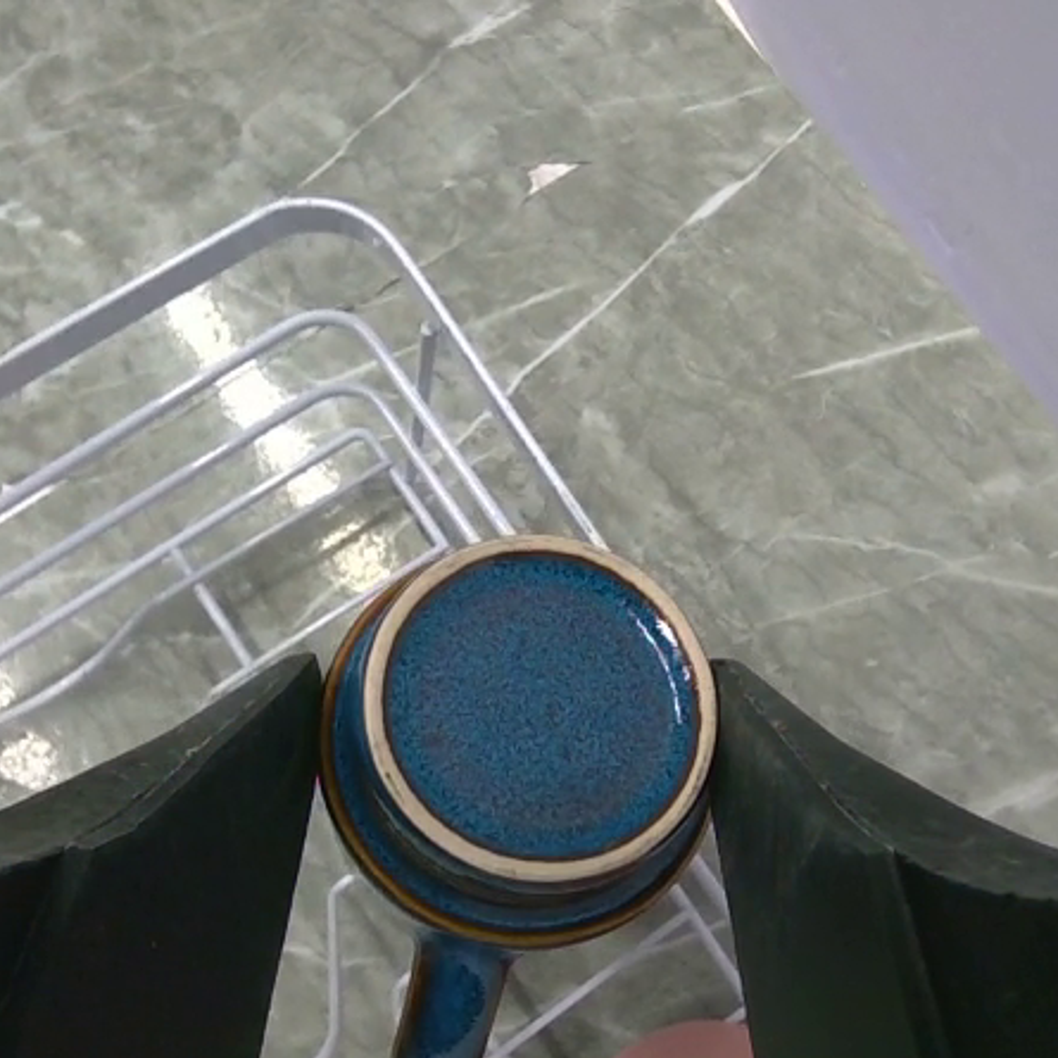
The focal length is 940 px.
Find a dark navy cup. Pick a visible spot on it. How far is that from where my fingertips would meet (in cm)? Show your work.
Where the fingertips would meet: at (509, 681), depth ≈ 14.9 cm
Dark navy cup: at (521, 695), depth ≈ 13.3 cm
Ahead = object depth - fingertip depth = 13.3 - 14.9 = -1.6 cm
Right of the fingertips ≈ 0.2 cm
Down from the fingertips ≈ 0.0 cm
Distance = sqrt(ahead^2 + right^2 + down^2) = sqrt((-1.6)^2 + 0.2^2 + 0.0^2) = 1.6 cm
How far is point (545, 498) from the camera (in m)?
0.29
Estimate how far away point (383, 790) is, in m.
0.12
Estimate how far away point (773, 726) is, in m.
0.11
